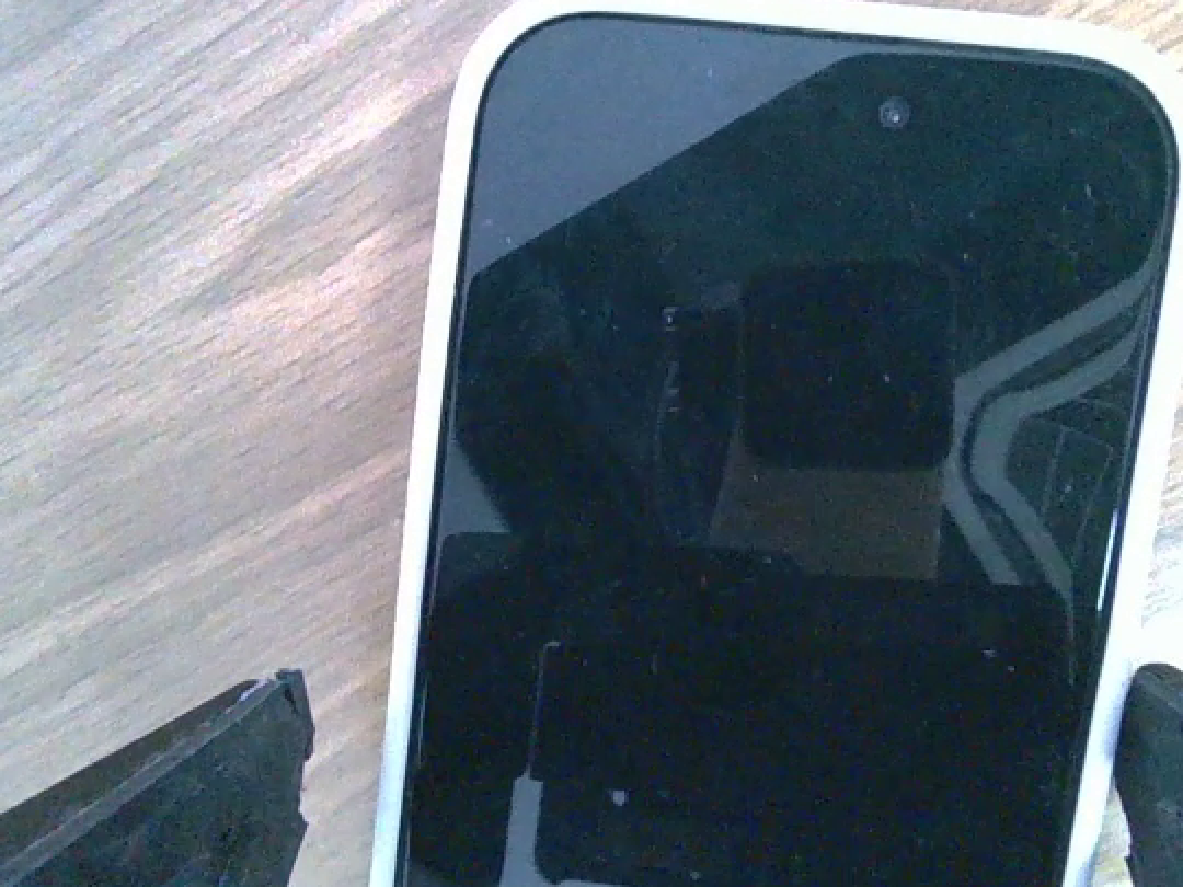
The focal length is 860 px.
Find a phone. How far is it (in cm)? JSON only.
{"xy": [811, 285], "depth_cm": 8.9}
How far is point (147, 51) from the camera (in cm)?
10.4
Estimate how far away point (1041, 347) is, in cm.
8.8
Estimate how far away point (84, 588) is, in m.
0.11
